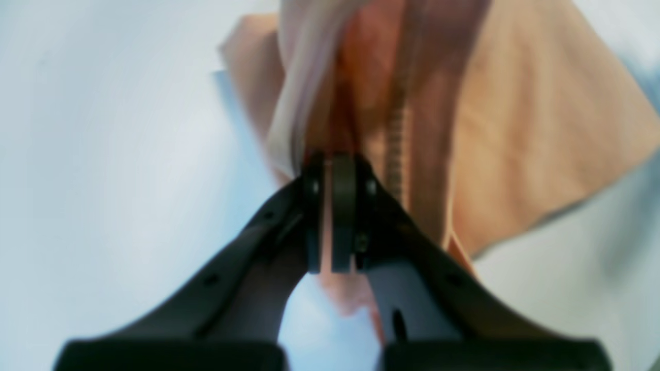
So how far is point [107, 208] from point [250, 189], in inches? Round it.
3 in
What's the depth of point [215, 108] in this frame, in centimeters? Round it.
17 cm
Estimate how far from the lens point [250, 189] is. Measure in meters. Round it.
0.16 m
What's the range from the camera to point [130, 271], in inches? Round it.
6 in
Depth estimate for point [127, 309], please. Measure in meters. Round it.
0.15 m
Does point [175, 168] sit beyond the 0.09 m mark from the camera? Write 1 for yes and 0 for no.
1
